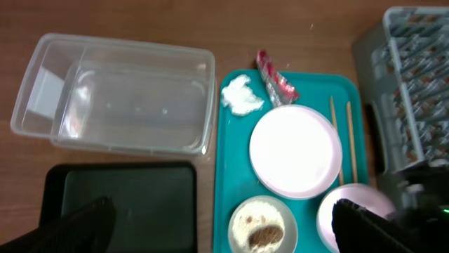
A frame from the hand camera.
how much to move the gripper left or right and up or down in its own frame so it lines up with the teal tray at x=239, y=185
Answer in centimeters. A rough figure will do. 3 cm to the right and 23 cm down
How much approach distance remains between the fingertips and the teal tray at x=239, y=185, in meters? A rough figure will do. 0.28 m
